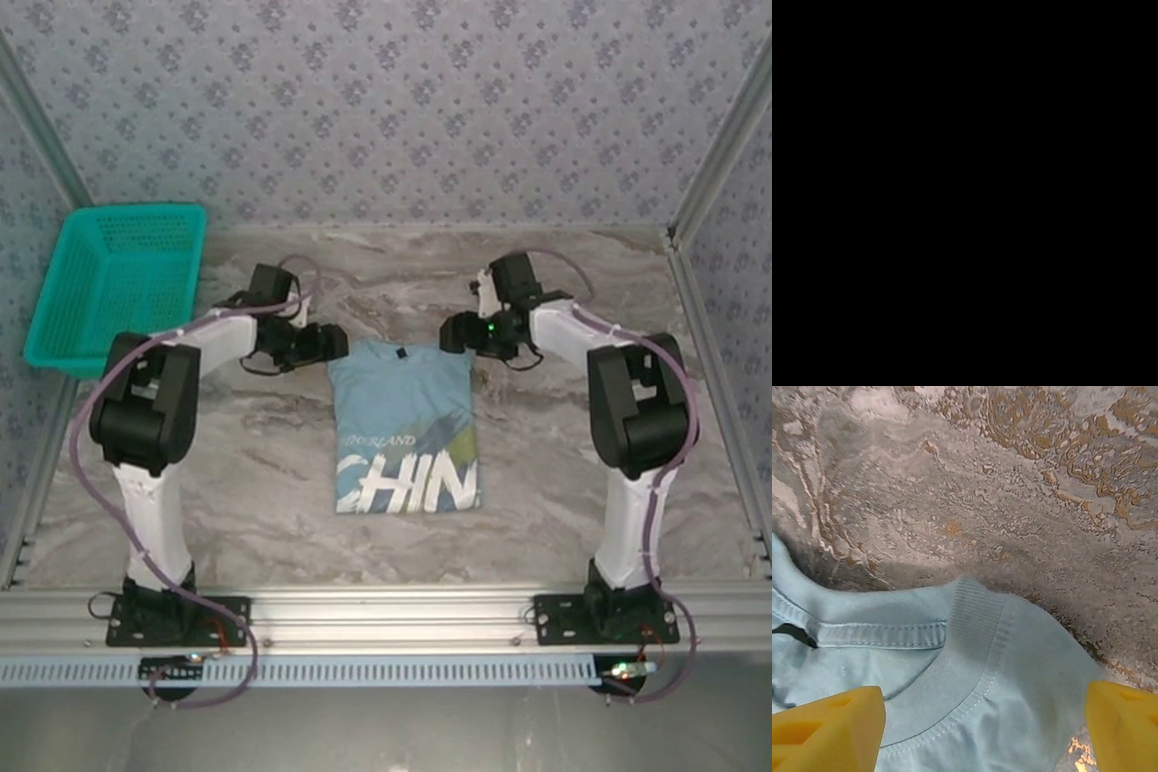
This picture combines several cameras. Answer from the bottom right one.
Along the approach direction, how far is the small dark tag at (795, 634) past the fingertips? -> 5.8 cm.
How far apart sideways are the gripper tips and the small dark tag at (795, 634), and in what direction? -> Left by 9.2 cm.
